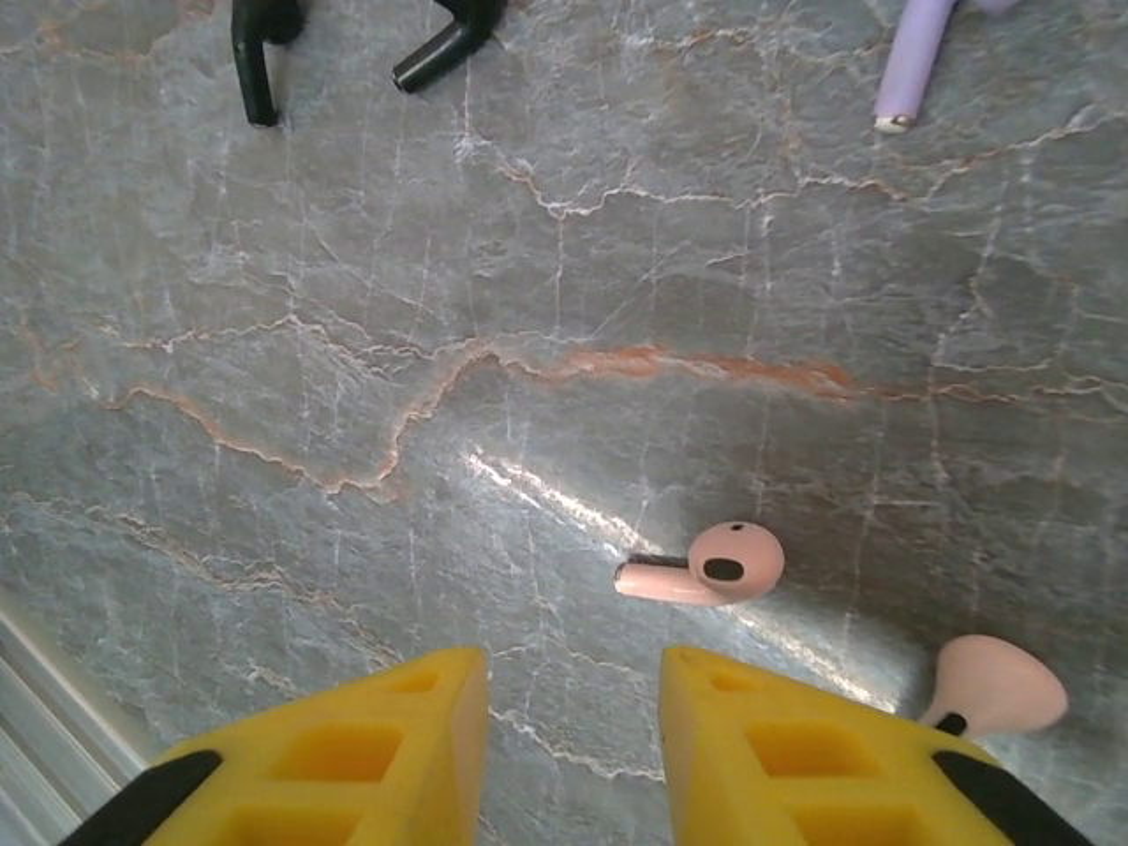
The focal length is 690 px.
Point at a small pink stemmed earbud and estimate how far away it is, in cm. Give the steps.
Pixel: (996, 688)
Edges: (988, 733), (1014, 645)
Size in the image = sqrt((1014 - 988)**2 + (733 - 645)**2) = 92 px
Real size ~ 1.3 cm
Depth = focal length * real size / size in the image = 690 * 1.3 / 92 = 9.8 cm
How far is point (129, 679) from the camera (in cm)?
21.9
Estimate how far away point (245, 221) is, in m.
0.17
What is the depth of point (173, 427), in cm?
19.3
